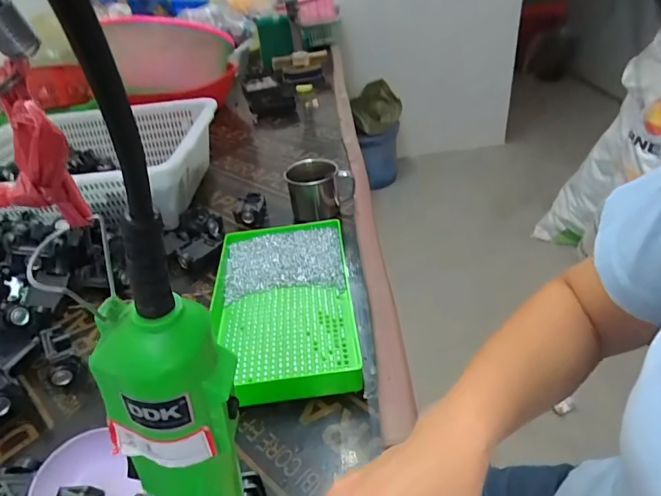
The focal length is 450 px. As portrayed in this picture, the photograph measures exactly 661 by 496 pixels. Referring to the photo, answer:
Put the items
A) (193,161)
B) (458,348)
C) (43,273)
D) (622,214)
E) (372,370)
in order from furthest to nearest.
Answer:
1. (458,348)
2. (193,161)
3. (43,273)
4. (372,370)
5. (622,214)

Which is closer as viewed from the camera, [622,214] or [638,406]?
[638,406]

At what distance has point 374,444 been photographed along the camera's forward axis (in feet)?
1.202

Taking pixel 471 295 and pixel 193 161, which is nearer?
pixel 193 161

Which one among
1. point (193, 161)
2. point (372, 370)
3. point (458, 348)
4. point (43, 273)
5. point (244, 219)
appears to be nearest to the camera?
point (372, 370)

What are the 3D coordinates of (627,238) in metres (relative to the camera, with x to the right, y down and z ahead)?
(0.209, -0.007, 0.315)

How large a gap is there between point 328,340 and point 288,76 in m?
1.020

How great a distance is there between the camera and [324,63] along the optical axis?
1371mm

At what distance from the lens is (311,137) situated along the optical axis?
3.117 feet

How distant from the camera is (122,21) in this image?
3.609 ft

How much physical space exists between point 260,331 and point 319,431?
5.01 inches

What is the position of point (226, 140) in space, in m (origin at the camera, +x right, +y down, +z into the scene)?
(-0.232, -0.238, 0.996)

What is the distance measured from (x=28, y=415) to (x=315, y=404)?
0.908ft

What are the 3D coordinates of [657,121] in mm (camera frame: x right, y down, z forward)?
(818, -316, 1123)

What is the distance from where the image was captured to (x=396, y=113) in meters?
2.330

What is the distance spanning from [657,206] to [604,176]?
1511mm

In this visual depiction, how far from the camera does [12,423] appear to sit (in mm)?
420

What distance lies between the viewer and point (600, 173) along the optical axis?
1594 millimetres

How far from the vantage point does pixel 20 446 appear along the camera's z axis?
1.322ft

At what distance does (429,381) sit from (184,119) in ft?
4.315

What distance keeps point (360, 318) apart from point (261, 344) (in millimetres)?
109

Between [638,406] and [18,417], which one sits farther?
[18,417]

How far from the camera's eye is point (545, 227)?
174.9cm
